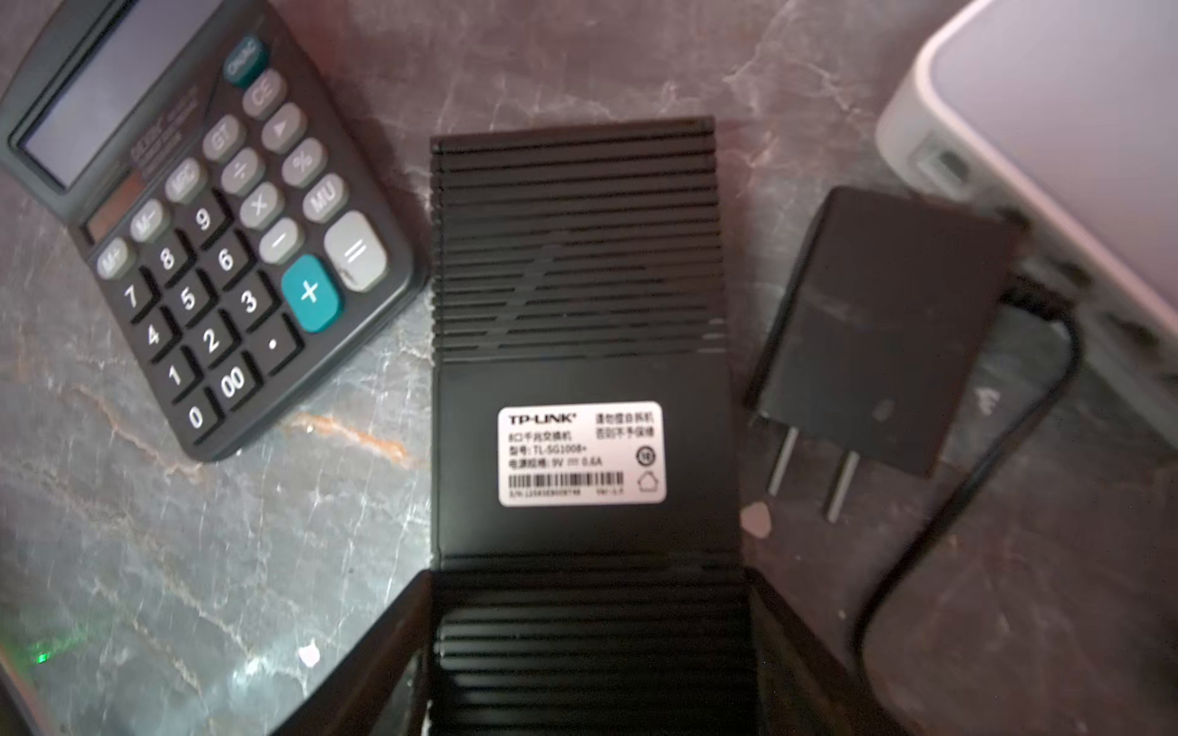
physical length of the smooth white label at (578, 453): 3 centimetres
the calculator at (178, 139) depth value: 15 centimetres
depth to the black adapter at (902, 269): 8 centimetres
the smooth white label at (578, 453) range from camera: 9 centimetres
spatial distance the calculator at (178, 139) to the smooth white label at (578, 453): 18 centimetres
